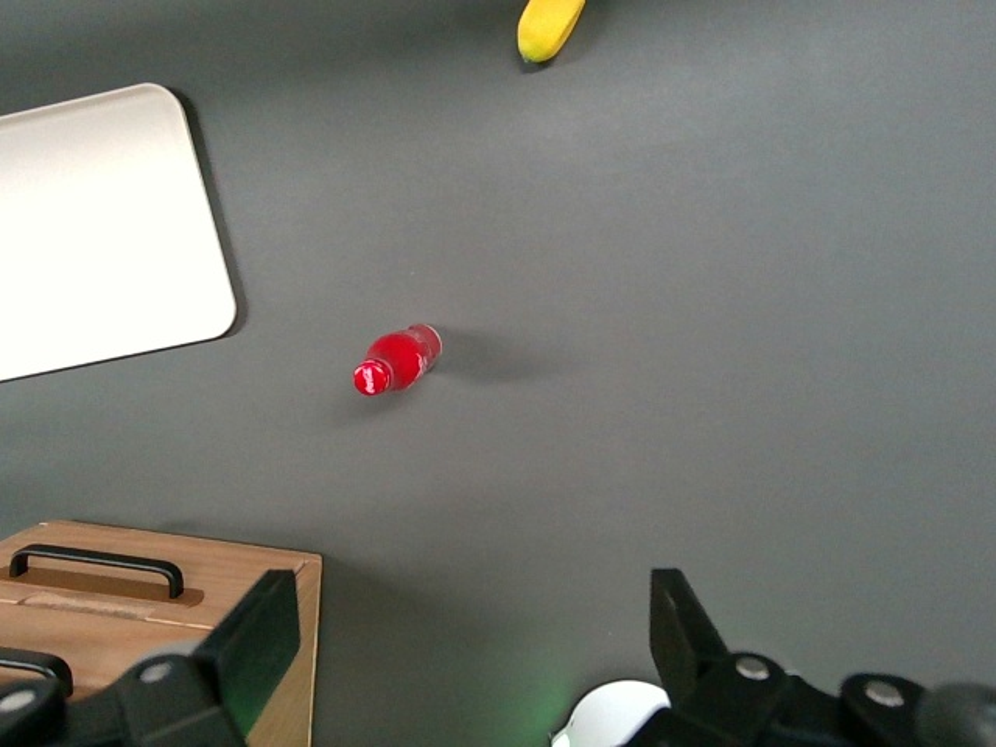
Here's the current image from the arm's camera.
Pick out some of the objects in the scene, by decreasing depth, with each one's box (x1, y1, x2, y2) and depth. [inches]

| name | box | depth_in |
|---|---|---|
| white tray | [0, 84, 237, 381] | 25.3 |
| wooden drawer box | [0, 521, 322, 747] | 20.6 |
| red bottle | [353, 324, 442, 395] | 19.4 |

